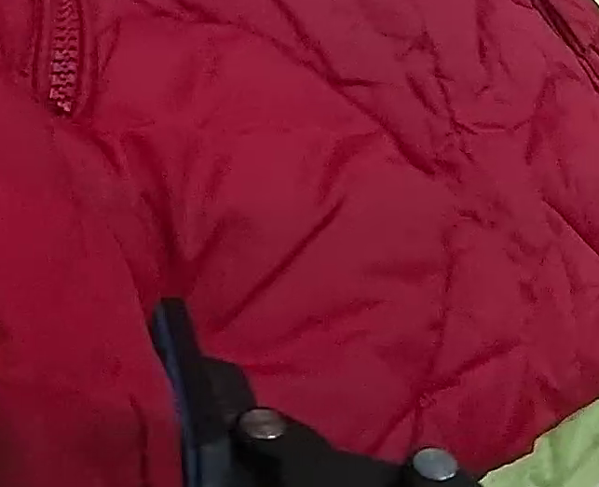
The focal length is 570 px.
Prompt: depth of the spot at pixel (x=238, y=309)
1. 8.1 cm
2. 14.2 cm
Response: 2

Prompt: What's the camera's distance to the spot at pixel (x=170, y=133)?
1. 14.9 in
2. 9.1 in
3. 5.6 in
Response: 3

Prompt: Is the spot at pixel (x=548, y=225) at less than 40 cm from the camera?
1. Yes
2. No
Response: 1

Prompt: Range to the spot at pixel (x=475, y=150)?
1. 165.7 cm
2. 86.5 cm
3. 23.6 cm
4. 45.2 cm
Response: 3

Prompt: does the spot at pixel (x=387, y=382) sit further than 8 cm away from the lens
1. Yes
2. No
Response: 1

